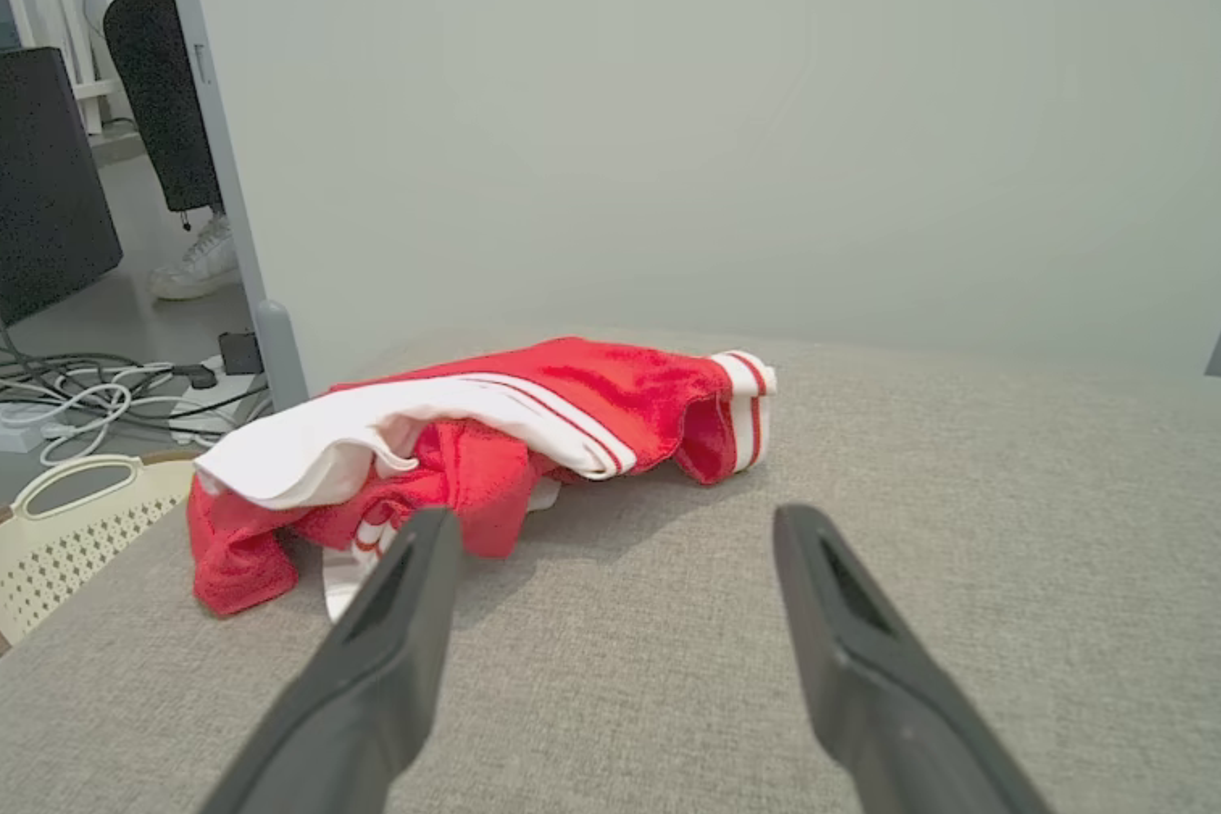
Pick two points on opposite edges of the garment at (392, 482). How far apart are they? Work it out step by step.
Real span ~ 21.4 cm
Edges: (192, 553), (751, 355)
Apparent span = sqrt((751 - 192)**2 + (553 - 355)**2) = 593 px
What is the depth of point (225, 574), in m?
0.27
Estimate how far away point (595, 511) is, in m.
0.31
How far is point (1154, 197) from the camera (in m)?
0.65
